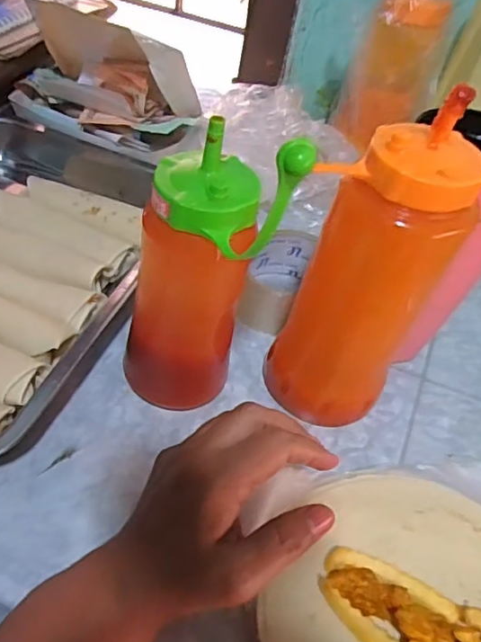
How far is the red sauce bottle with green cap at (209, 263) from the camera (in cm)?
36.1
